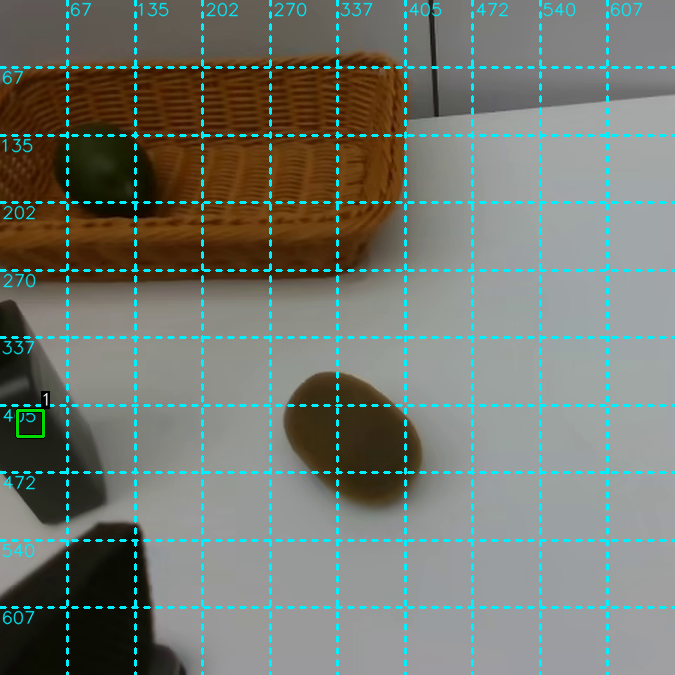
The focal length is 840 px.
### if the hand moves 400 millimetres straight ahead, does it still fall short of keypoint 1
no

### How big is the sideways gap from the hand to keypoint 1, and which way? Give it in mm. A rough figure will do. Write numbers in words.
one hundred seventy-six millimetres left

